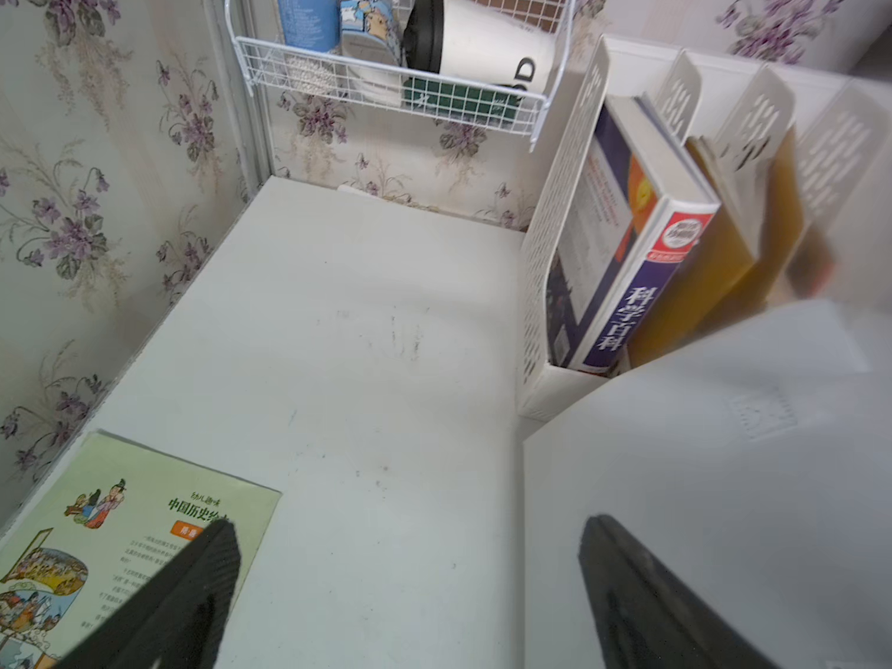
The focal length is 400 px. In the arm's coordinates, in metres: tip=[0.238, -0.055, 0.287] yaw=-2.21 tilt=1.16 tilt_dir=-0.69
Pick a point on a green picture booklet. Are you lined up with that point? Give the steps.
Green picture booklet: pixel (110, 543)
Spot straight below the gripper: (366, 621)
Offset right in the image ≈ -0.213 m
Offset up in the image ≈ 0.046 m
Image right, in the arm's axes = (cos(yaw), sin(yaw)) = (cos(-2.21), sin(-2.21)) = (-0.597, -0.803)
Image up, in the arm's axes = (-sin(yaw), cos(yaw)) = (0.803, -0.597)
Move = offset right * image right + offset up * image up = -0.213 * (-0.597, -0.803) + 0.046 * (0.803, -0.597) = (0.164, 0.144) m
Goal = tip + move = (0.238, -0.055) + (0.164, 0.144) = (0.402, 0.089) m
Length of the move = sqrt(0.164^2 + 0.144^2) = 0.218 m
Lined up (within 0.02 m)? 0.218 >= 0.02, so no
